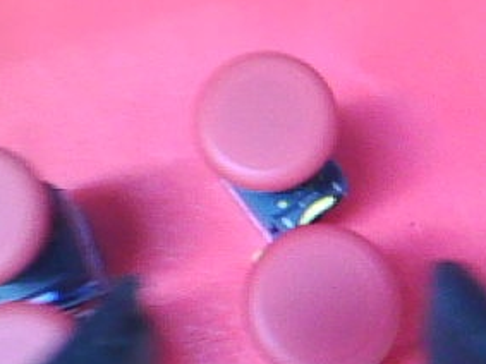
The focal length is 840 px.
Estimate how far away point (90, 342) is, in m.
0.092
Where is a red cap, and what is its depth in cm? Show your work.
Position in the image: (323, 285)
Edge pixels: (248, 304), (399, 304)
Size in the image = 399 - 248 = 151 px
True size: about 3.6 cm
Distance from the camera = focal length * true size / size in the image = 840 * 3.6 / 151 = 20.0 cm
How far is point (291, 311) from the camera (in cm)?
20.1
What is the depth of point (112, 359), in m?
0.090
